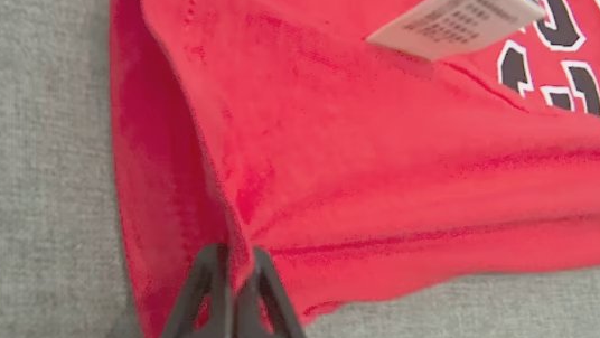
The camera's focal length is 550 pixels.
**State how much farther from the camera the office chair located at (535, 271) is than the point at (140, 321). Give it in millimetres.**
can't see any office chair

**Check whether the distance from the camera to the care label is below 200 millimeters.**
yes

